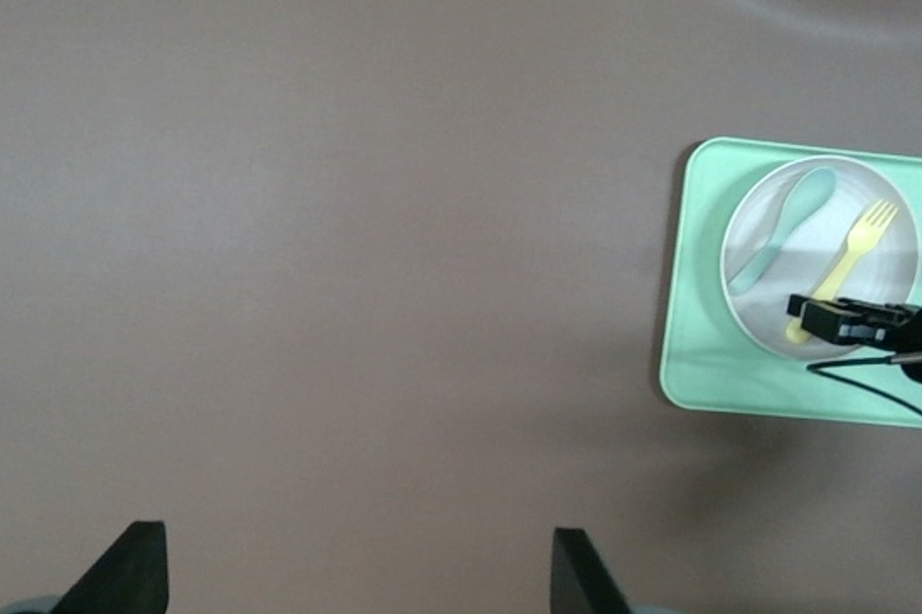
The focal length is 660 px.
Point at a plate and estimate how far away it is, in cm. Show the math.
Location: (885, 275)
Edge pixels: (738, 325), (892, 186)
Span in the image = √((892 − 738)² + (325 − 186)²) = 207 px
Real span ≈ 19.0 cm
Depth = focal length × real span / span in the image = 660 × 19.0 / 207 = 60.6 cm
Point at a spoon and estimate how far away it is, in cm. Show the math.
Location: (813, 188)
Edge pixels: (728, 286), (832, 168)
Span in the image = √((832 − 728)² + (286 − 168)²) = 157 px
Real span ≈ 14.4 cm
Depth = focal length × real span / span in the image = 660 × 14.4 / 157 = 60.5 cm
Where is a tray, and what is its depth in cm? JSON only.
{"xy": [717, 370], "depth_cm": 64.8}
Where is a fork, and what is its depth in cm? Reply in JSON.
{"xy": [870, 226], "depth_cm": 62.3}
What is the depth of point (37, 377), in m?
0.624
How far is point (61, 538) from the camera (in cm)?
63.7
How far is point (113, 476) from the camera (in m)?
0.635
